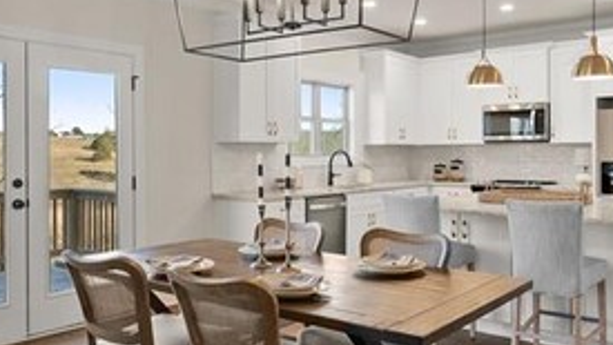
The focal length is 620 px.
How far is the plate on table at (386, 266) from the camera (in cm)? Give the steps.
Edges: (356, 267), (426, 267)
True size: about 30.1 cm
Size in pixels = 426 - 356 = 70 px
Depth = focal length * true size / size in pixels = 620 * 30.1 / 70 = 266.6 cm
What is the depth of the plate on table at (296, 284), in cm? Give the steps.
Edges: (262, 282), (324, 282)
True size: about 23.7 cm
Size in pixels = 324 - 262 = 62 px
Depth = focal length * true size / size in pixels = 620 * 23.7 / 62 = 237.0 cm
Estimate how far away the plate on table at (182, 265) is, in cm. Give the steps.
Edges: (147, 269), (215, 265)
True size: about 30.5 cm
Size in pixels = sqrt((215 - 147)^2 + (269 - 265)^2) = 68 px
Depth = focal length * true size / size in pixels = 620 * 30.5 / 68 = 278.1 cm
